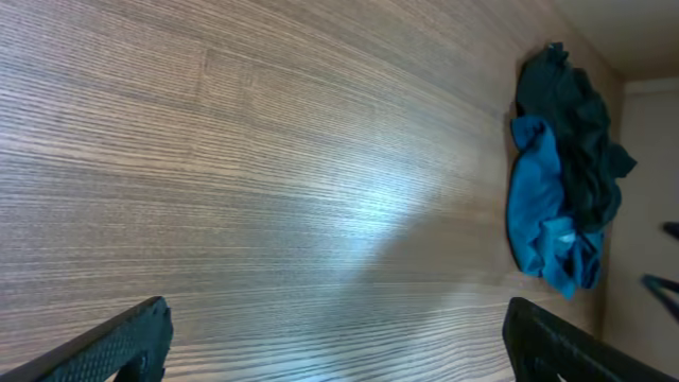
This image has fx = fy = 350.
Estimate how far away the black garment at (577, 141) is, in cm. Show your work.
Real size ≈ 28.2 cm
Edge pixels: (533, 59), (616, 212)
Size in the image = √((616 − 533)² + (212 − 59)²) = 174 px
Distance from the camera = focal length × real size ÷ size in the image = 350 × 28.2 ÷ 174 = 56.7 cm
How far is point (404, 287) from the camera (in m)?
0.39
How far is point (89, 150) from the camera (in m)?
0.21
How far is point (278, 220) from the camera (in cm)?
29.4
